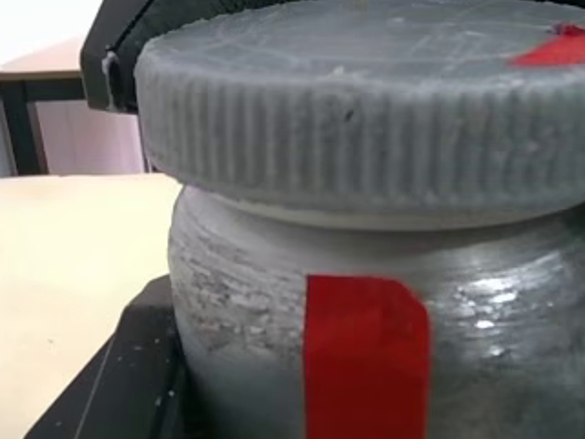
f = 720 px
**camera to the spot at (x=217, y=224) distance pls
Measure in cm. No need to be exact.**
7

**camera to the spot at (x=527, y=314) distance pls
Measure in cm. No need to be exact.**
6

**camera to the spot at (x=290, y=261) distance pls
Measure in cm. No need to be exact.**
6

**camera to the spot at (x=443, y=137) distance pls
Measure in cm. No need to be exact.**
5

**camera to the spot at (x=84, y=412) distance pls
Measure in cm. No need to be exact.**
7

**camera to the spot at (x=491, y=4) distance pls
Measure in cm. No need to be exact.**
8

